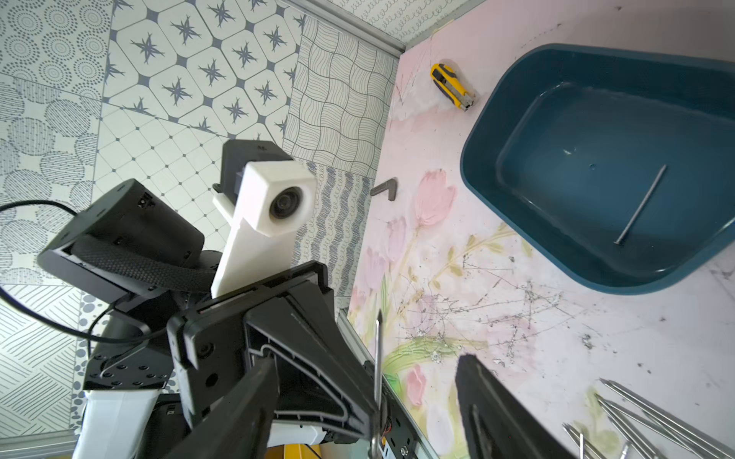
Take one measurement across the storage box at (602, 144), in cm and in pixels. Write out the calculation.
True size ≈ 19.2 cm
Opposite edges: (588, 287), (612, 49)
Size in the image = √((612 - 588)² + (287 - 49)²) = 239 px
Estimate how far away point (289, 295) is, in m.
0.156
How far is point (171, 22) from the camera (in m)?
0.514
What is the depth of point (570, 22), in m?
0.318
